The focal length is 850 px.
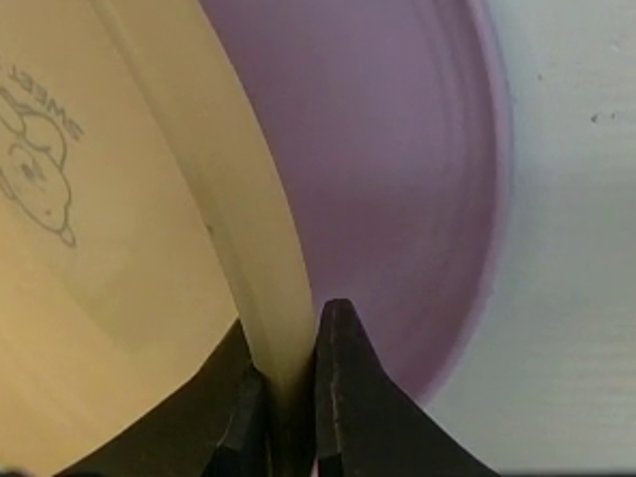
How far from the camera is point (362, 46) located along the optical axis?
8.45 inches

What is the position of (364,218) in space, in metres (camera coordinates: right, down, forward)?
(0.012, -0.006, 0.227)

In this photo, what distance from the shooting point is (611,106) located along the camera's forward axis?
0.211 metres

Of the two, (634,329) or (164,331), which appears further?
(634,329)

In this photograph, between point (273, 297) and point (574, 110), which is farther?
point (574, 110)

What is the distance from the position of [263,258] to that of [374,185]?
0.381 ft

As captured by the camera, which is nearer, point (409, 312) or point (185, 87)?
point (185, 87)

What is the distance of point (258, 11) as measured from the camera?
0.224 metres

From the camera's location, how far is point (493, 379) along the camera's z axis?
23.9 centimetres

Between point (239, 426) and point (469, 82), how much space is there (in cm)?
14.1

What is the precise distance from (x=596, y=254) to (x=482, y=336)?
0.039m

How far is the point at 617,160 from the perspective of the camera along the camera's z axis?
21.3 cm

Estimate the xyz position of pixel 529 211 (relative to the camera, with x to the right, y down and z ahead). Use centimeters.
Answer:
(5.6, -0.7, 22.5)

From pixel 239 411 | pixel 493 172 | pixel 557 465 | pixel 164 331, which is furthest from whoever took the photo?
pixel 557 465

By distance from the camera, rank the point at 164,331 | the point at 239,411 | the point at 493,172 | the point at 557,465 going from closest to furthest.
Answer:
the point at 239,411 → the point at 164,331 → the point at 493,172 → the point at 557,465

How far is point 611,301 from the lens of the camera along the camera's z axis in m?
0.222

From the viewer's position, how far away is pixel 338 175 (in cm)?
22.7

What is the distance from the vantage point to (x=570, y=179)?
218mm

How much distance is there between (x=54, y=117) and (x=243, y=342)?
73mm

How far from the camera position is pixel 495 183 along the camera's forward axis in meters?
0.213

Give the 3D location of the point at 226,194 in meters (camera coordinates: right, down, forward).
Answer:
(-0.011, -0.005, 0.105)

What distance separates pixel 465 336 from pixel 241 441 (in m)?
0.140

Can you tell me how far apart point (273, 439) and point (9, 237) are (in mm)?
112
